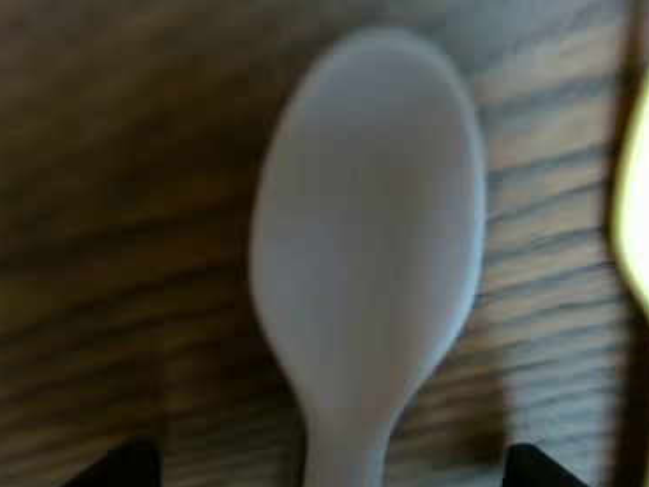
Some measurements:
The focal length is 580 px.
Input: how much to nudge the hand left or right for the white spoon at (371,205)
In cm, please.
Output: right 0.6 centimeters
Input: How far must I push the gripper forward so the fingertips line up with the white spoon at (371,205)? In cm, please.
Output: 0.8 centimeters
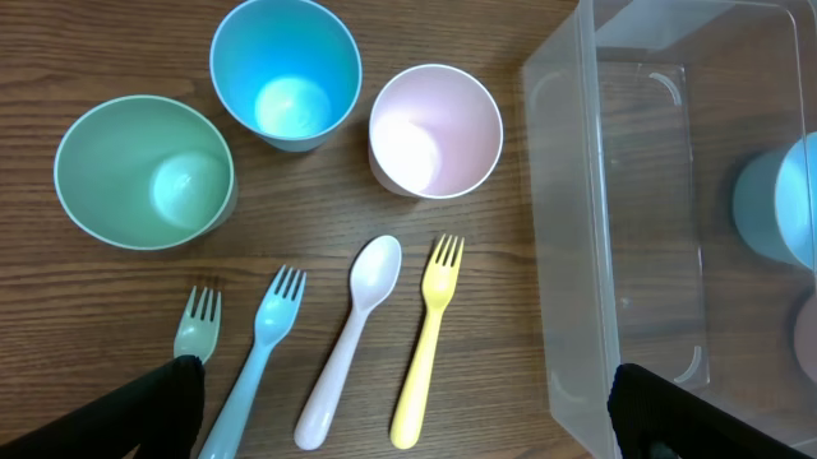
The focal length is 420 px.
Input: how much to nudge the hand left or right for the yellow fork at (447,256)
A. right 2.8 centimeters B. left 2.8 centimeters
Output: A
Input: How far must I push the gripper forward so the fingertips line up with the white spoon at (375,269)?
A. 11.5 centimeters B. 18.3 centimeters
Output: B
